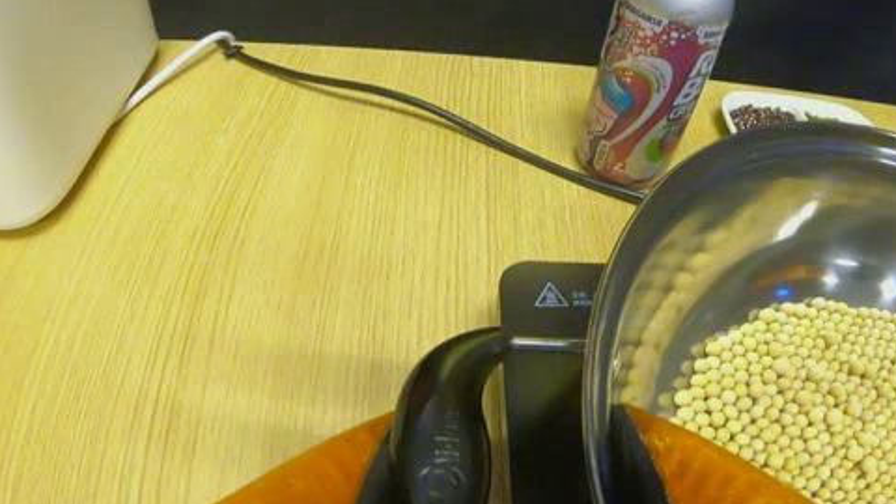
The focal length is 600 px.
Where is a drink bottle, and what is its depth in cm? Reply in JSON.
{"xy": [661, 49], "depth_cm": 27.5}
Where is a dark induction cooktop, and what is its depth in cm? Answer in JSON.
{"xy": [549, 312], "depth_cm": 20.8}
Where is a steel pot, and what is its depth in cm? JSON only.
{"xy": [887, 348], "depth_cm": 21.5}
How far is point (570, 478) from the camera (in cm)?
15.5
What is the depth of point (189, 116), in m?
0.336
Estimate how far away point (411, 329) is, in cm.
25.5
